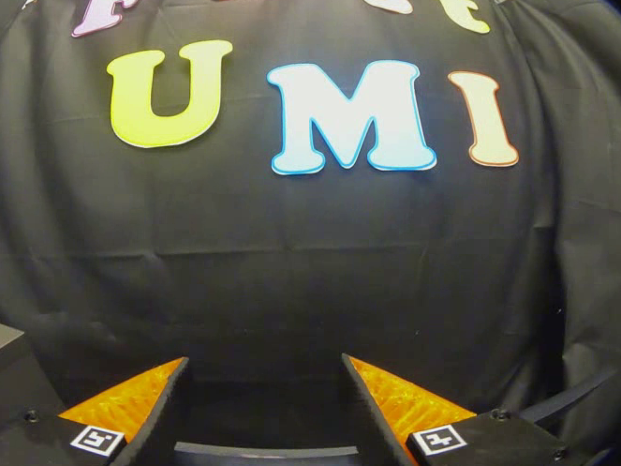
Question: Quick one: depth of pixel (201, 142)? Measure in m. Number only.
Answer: 0.621

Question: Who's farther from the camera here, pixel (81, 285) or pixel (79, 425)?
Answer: pixel (81, 285)

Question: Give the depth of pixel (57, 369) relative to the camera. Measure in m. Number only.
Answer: 0.558

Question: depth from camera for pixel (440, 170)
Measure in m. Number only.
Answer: 0.640

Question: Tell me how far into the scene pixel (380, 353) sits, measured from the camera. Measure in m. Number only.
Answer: 0.688

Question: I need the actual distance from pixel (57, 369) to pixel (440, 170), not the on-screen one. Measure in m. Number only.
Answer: 1.170

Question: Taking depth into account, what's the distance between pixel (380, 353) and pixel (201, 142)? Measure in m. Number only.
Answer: 0.705

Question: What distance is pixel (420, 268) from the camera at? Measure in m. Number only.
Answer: 0.664

